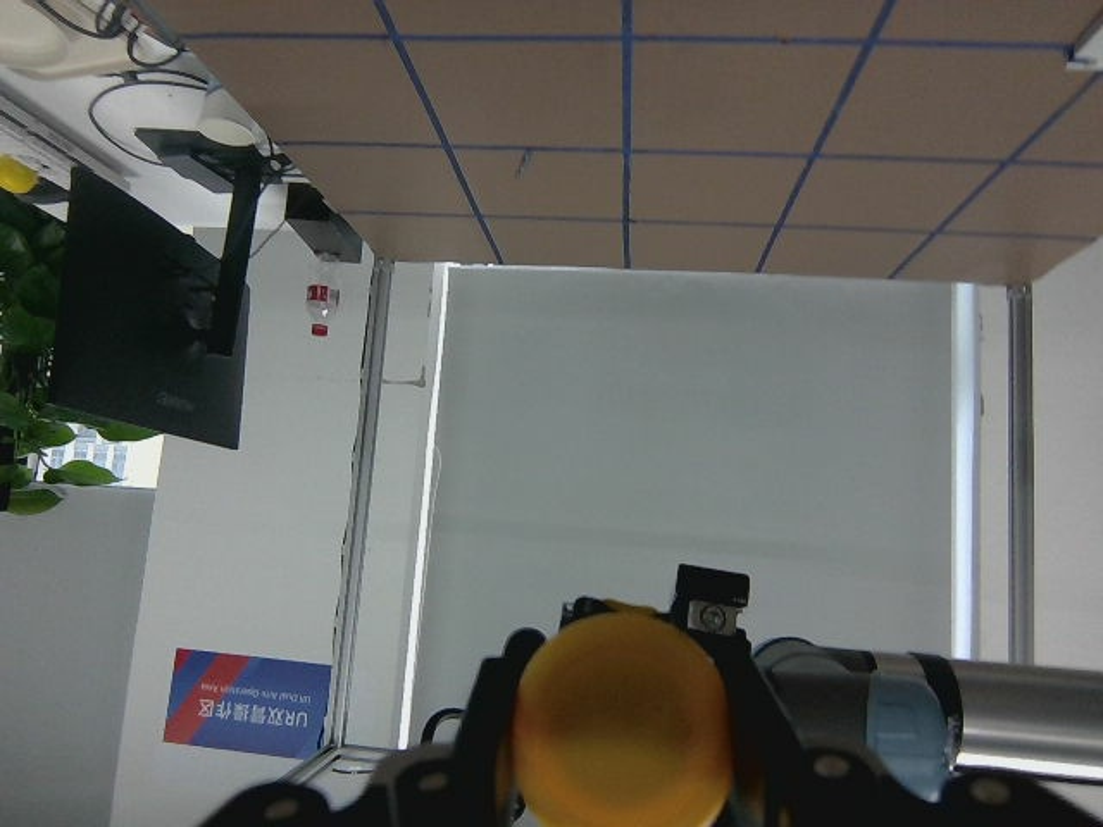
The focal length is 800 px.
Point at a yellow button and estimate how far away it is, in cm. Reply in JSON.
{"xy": [623, 741], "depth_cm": 14.2}
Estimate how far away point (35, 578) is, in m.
2.59
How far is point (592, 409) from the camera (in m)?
2.47
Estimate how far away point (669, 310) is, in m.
2.49
